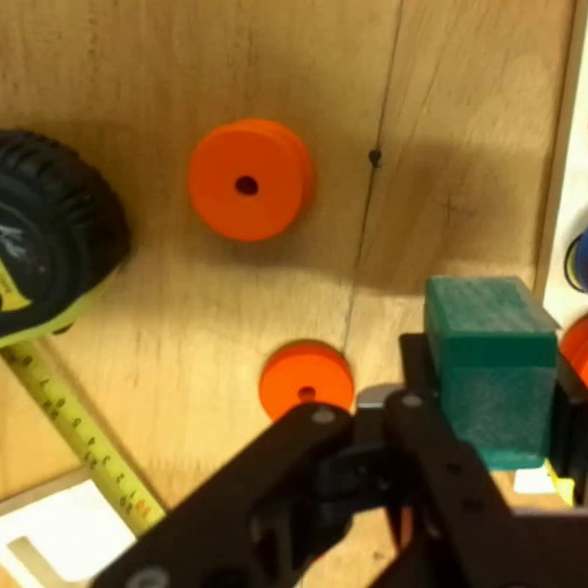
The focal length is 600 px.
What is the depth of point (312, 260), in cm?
22.2
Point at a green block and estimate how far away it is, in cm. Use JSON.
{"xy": [495, 400], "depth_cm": 14.3}
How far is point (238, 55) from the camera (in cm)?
19.3
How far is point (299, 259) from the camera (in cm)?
22.1
